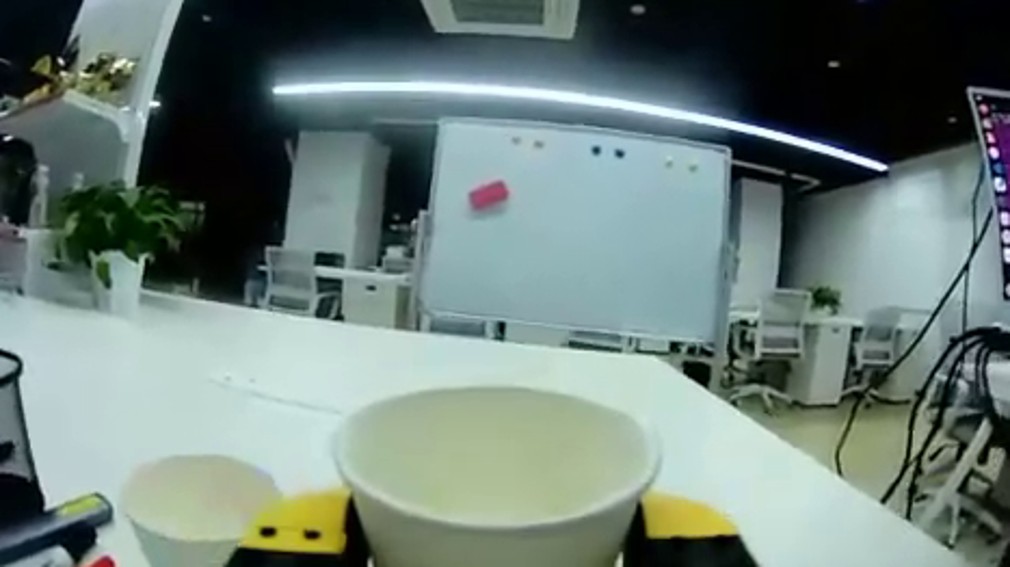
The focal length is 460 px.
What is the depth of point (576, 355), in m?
0.97
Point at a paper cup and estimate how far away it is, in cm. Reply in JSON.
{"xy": [496, 492], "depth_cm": 12.0}
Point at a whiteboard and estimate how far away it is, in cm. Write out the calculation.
Position in the image: (606, 241)
Opposite edges: (569, 327), (593, 129)
Span in pixels = sqrt((593 - 569)^2 + (327 - 129)^2) = 199 px
True span: about 58.6 cm
Depth = focal length * true span / span in pixels = 460 * 58.6 / 199 = 135.5 cm
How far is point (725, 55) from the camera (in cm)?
290.8
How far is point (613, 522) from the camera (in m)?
0.07
